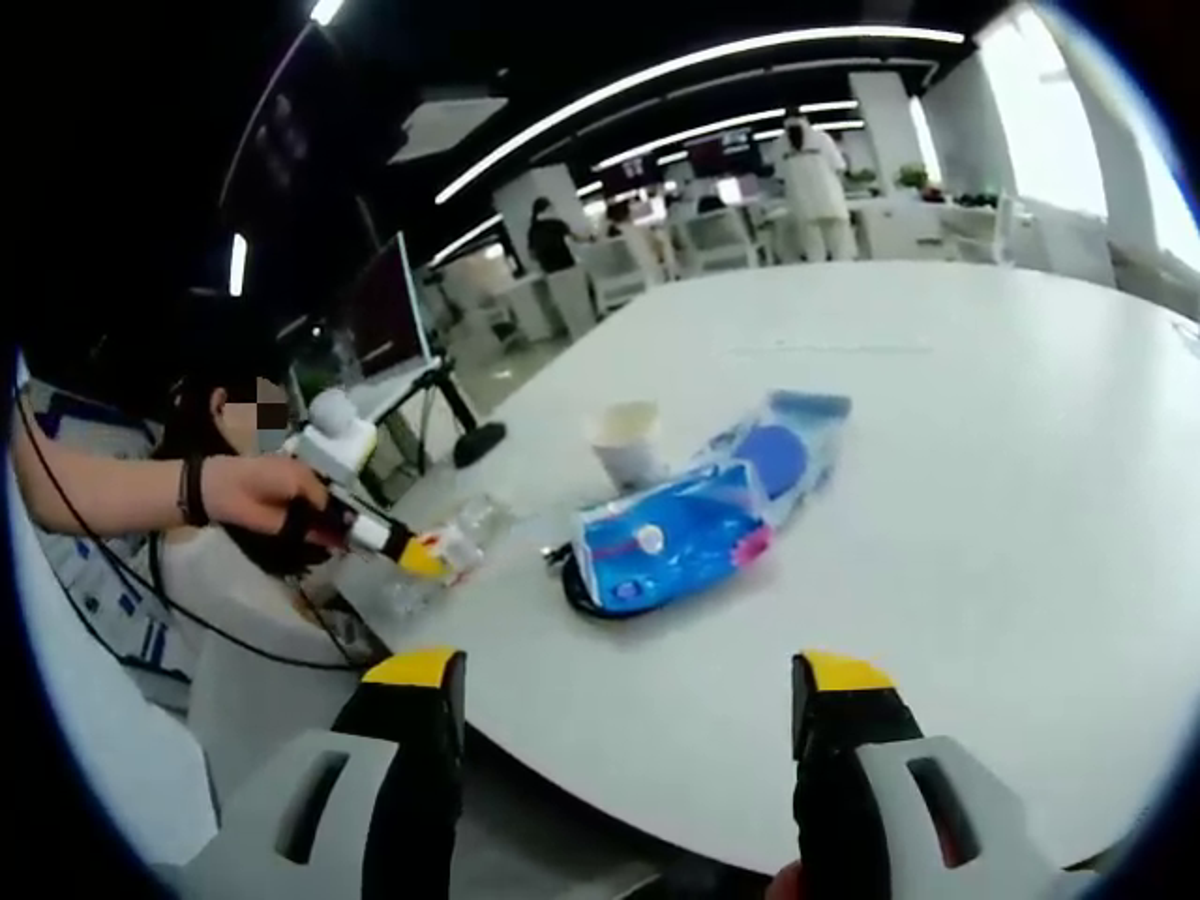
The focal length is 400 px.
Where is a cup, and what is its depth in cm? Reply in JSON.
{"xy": [623, 458], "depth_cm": 32.0}
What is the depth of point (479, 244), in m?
4.09
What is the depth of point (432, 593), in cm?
37.0
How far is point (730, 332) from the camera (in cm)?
63.8
